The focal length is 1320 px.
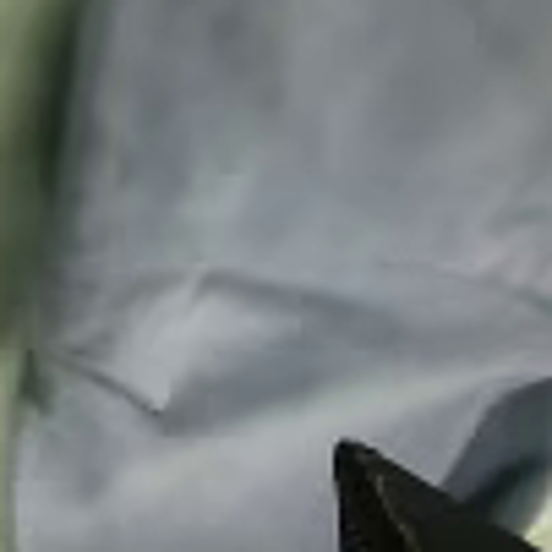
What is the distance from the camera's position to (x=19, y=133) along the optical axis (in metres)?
0.166

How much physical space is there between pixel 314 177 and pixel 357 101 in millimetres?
15

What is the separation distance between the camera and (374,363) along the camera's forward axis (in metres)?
0.277

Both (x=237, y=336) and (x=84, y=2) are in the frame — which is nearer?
(x=84, y=2)

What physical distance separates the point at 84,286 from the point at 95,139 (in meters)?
0.029

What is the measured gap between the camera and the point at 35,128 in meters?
0.167

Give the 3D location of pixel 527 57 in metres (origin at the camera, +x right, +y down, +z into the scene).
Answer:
(0.043, -0.037, 0.229)

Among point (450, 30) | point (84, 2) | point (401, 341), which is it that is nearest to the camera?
point (84, 2)

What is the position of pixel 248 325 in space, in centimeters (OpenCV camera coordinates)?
(-0.5, 0.9, 23.3)

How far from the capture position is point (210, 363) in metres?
0.235

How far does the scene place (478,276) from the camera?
0.278 m

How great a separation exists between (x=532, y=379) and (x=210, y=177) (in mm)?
167

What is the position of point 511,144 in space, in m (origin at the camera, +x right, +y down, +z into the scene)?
(0.043, -0.024, 0.246)

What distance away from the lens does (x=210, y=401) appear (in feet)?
0.801

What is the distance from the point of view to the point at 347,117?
20.7 cm

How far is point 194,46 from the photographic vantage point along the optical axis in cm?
17.3

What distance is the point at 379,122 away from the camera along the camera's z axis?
0.702 ft

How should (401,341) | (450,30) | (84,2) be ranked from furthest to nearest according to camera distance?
1. (401,341)
2. (450,30)
3. (84,2)

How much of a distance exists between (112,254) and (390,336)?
0.094m

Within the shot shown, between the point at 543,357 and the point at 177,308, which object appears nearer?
the point at 177,308

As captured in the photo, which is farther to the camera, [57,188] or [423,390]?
[423,390]

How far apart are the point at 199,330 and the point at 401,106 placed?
50 mm
